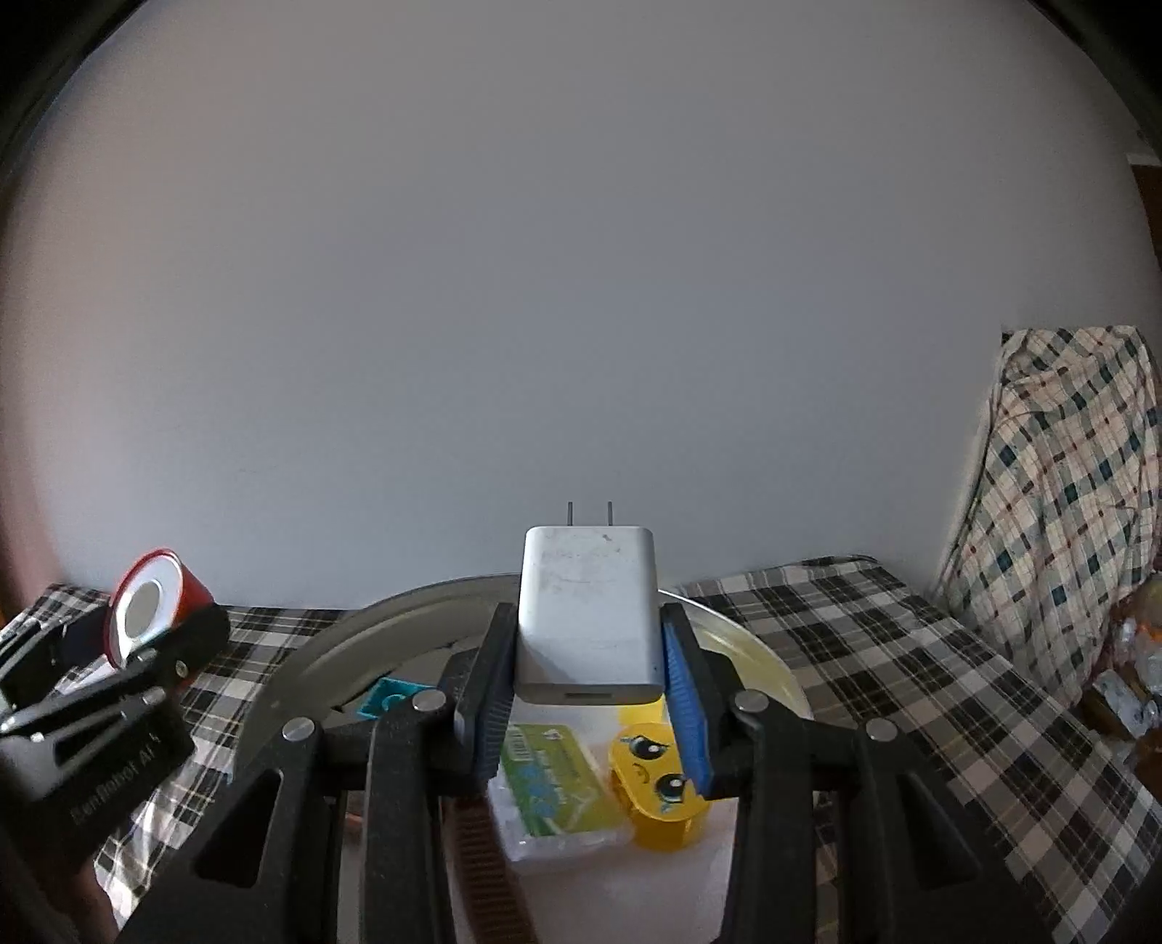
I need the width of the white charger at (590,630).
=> I'd say 3.4 cm.
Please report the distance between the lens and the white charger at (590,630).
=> Looks like 10.3 cm.
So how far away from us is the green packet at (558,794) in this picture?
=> It's about 15.5 cm away.
